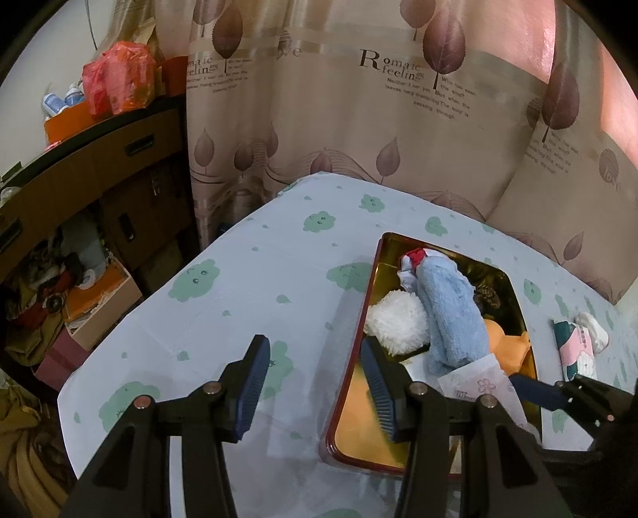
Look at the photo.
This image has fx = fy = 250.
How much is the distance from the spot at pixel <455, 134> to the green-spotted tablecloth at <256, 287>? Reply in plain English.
Close to 44.5cm.
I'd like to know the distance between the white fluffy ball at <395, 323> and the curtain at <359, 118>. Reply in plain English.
43.7cm or so.
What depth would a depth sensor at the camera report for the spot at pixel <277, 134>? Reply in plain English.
Maybe 47.0cm.
